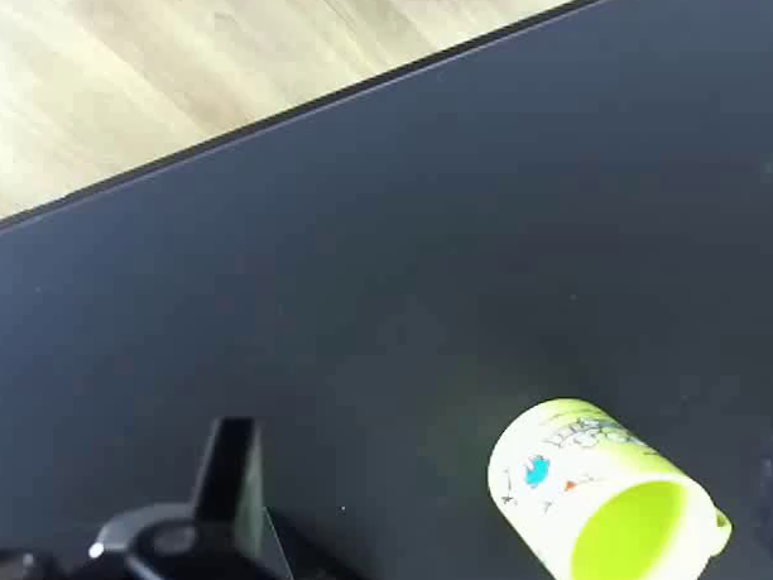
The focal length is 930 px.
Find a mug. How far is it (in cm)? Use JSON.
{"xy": [558, 479], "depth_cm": 48.1}
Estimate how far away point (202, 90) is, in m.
1.20
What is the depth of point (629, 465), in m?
0.46
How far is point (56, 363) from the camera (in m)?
0.45
